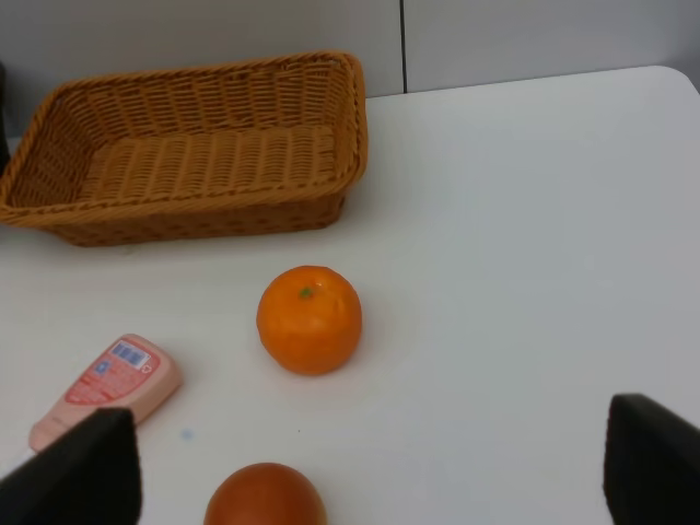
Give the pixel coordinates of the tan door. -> No tan door in view, so I can't say.
Point to a red-orange fruit. -> 267,500
Can you tell if the tan basket at 193,214 is more than 0.97 metres away from the camera? Yes or no? -> No
